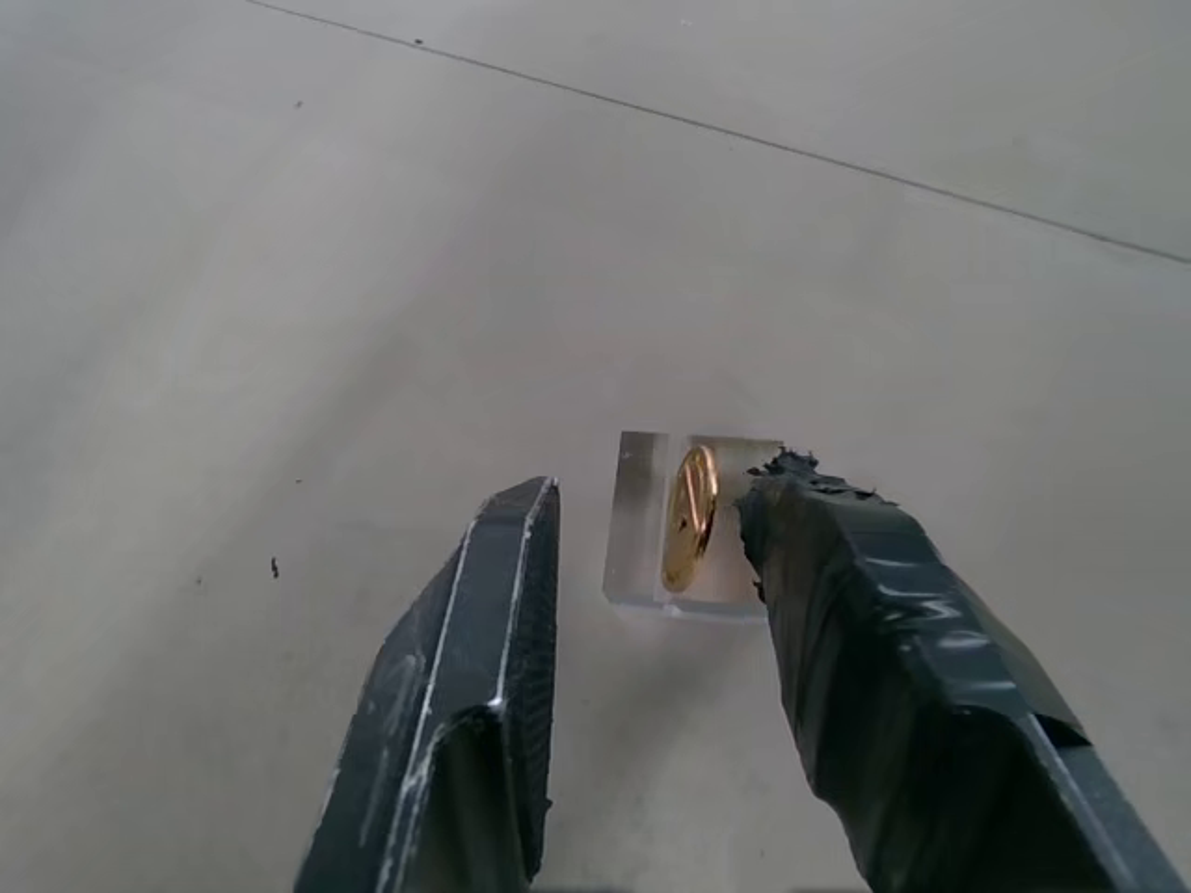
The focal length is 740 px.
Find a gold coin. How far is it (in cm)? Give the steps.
Position in the image: (691, 516)
Opposite edges: (675, 592), (705, 444)
Size in pixels = √((705 − 675)² + (592 − 444)²) = 151 px
True size ≈ 2.3 cm
Depth = focal length × true size ÷ size in pixels = 740 × 2.3 ÷ 151 = 11.3 cm
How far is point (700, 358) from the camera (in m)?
0.150
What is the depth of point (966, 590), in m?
0.065
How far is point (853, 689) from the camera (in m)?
0.068
